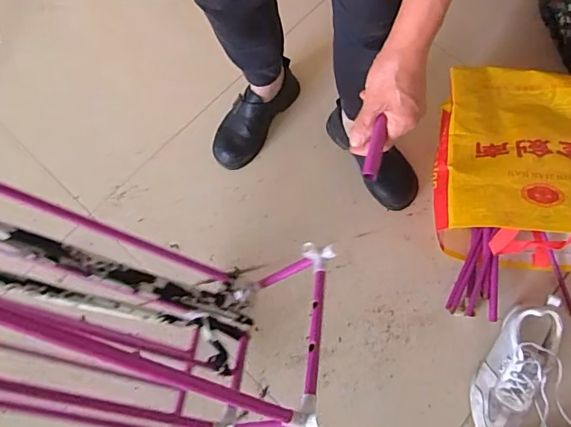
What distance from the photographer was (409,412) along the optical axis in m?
0.888

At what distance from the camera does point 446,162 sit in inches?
33.15

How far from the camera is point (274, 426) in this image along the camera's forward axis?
2.237 ft

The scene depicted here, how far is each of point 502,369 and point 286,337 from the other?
397 mm

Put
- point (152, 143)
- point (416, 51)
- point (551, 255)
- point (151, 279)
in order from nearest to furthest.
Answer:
point (416, 51)
point (151, 279)
point (551, 255)
point (152, 143)

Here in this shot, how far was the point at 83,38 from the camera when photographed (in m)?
1.239

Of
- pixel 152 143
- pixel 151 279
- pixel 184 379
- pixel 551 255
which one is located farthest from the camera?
pixel 152 143

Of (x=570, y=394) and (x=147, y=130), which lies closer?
(x=570, y=394)

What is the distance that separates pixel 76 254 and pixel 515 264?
0.781 metres

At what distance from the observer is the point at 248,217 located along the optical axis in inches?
40.39

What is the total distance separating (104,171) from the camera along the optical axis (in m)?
1.193

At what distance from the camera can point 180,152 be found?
1.080 m

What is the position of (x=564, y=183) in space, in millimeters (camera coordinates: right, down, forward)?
(480, -51, 777)

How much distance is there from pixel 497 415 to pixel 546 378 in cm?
10.8

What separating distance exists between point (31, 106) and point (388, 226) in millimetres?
875

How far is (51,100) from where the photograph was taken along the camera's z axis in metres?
1.190

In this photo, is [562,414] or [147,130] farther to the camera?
[147,130]

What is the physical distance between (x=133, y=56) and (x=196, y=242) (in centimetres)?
58.3

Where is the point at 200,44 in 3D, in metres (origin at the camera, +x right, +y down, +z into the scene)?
(-0.232, -0.468, 1.299)

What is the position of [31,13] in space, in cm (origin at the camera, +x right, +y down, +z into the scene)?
(-61.6, -49.4, 118.8)

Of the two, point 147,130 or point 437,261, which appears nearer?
point 437,261

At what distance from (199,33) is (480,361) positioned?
1057mm

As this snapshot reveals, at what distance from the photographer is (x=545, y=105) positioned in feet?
2.911
